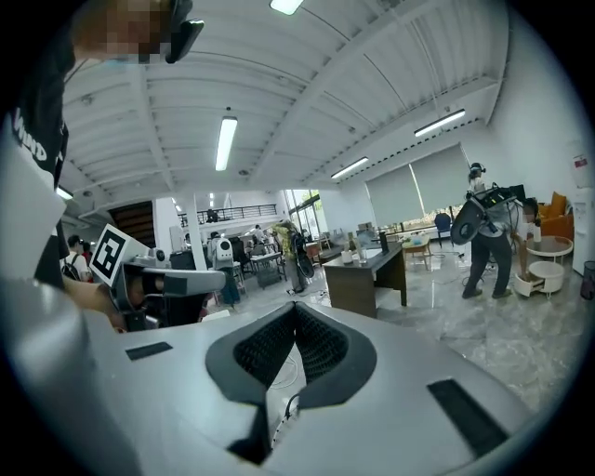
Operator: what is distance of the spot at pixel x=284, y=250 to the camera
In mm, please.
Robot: ~2715mm
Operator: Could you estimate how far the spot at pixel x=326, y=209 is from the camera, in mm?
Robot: ~6036mm
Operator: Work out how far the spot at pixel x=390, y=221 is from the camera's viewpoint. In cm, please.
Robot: ~449cm
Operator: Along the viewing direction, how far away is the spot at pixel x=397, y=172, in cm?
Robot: ~391cm
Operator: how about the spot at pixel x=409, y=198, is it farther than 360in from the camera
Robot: No
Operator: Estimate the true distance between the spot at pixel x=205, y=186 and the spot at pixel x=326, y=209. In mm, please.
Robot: ~4667mm
